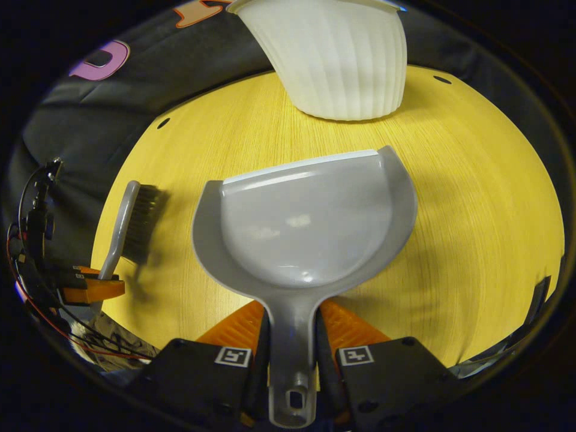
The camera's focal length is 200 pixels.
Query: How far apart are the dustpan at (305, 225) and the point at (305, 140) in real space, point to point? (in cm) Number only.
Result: 14.3
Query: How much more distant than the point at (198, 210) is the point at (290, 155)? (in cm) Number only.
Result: 5.4
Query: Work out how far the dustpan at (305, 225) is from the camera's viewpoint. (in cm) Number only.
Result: 17.9
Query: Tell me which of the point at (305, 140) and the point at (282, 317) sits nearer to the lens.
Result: point at (282, 317)
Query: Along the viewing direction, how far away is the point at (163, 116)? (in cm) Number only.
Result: 51.1
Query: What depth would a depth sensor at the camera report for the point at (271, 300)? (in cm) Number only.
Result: 12.2
